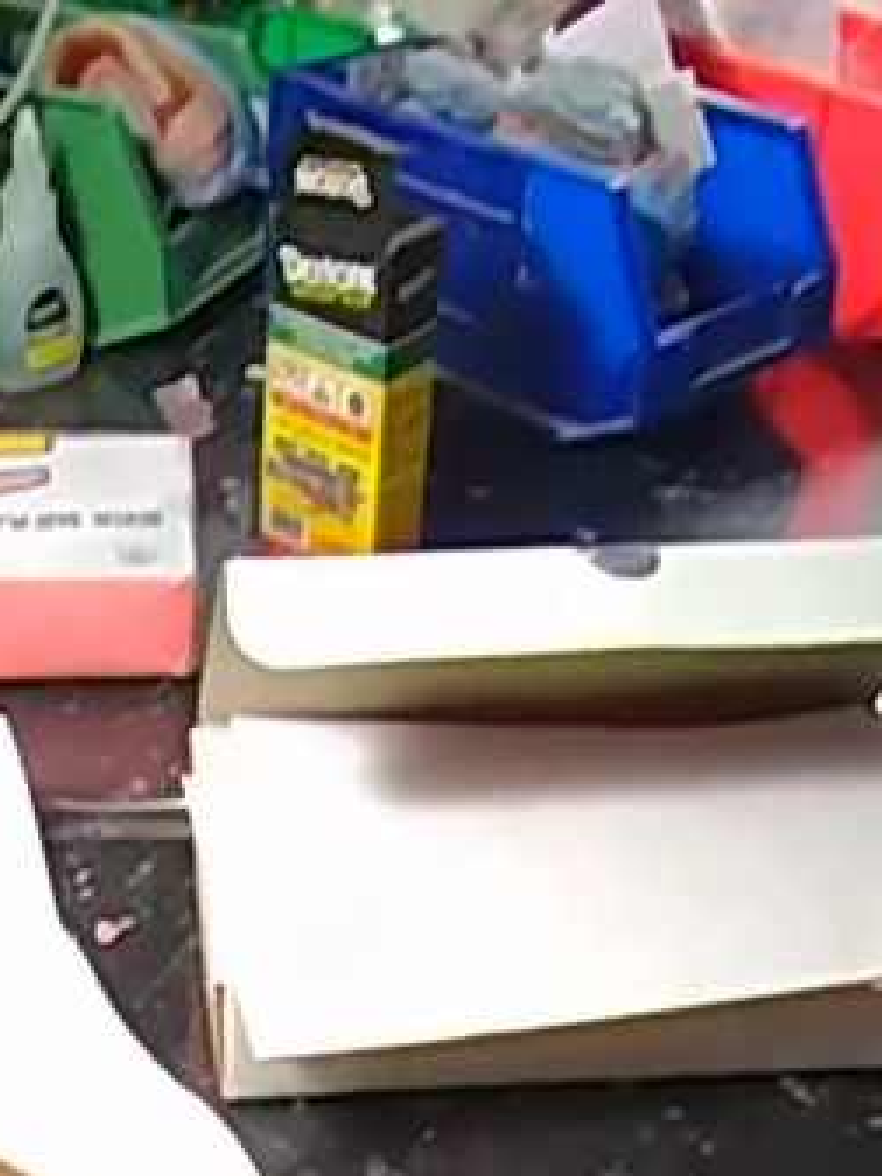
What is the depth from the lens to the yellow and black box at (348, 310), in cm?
50.4
